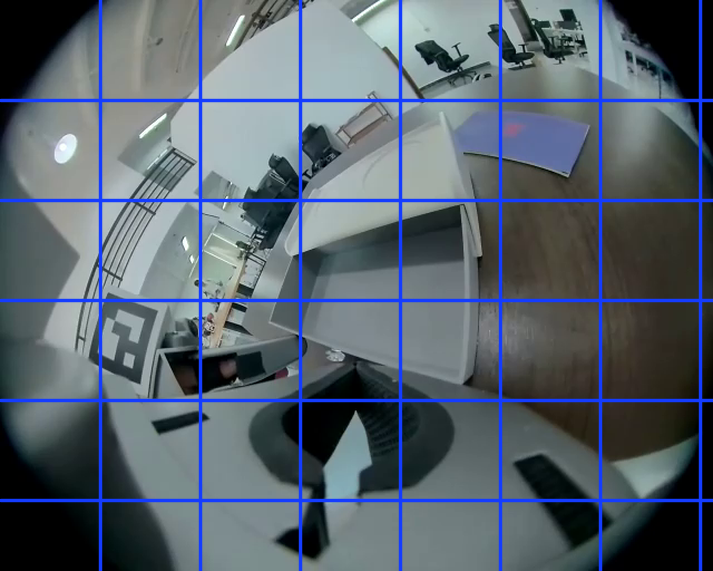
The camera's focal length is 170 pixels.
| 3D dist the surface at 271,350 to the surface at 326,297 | 12.2 centimetres |
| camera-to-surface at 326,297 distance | 24.5 centimetres |
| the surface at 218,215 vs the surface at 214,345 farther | the surface at 218,215 |
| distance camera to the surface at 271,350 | 13.4 centimetres |
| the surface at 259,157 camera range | 248.5 centimetres |
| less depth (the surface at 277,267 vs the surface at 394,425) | the surface at 394,425 |
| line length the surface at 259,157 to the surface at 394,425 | 389.8 centimetres |
